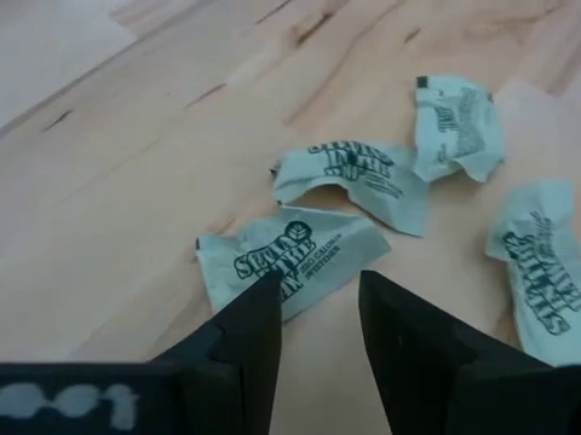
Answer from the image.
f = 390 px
how far is the spot at pixel (x=79, y=125) from the Stevia packet at pixel (x=291, y=261) in real life
(A) 20.1 cm
(B) 9.9 cm
B
how far is the spot at pixel (x=197, y=80) from the spot at pixel (x=150, y=117) in real life
(A) 5.5 cm
(B) 2.6 cm
B
how far is the spot at pixel (x=283, y=416) from the spot at pixel (x=331, y=191) in real life
(A) 7.2 cm
(B) 5.0 cm
(C) 3.5 cm
(D) 10.4 cm
A
how far is the spot at pixel (x=561, y=28) from the spot at pixel (x=86, y=51) in real life
(A) 48.3 cm
(B) 22.0 cm
(C) 105.9 cm
(D) 10.0 cm
B
From where this photo was taken, how far away is the Stevia packet at pixel (x=291, y=261)?
(A) 11.8 cm
(B) 17.6 cm
A
